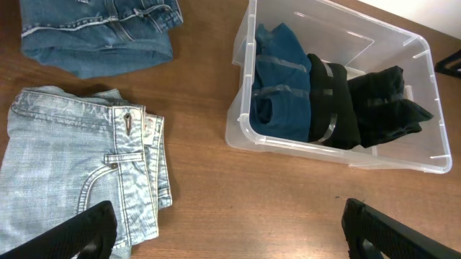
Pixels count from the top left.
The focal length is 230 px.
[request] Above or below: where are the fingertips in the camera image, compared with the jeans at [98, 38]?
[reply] Below.
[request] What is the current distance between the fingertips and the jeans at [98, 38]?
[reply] 13.4 inches.
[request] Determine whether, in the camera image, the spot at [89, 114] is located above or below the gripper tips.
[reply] Above.
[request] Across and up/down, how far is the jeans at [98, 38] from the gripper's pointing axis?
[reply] Left by 7.4 inches, up by 1.7 inches.
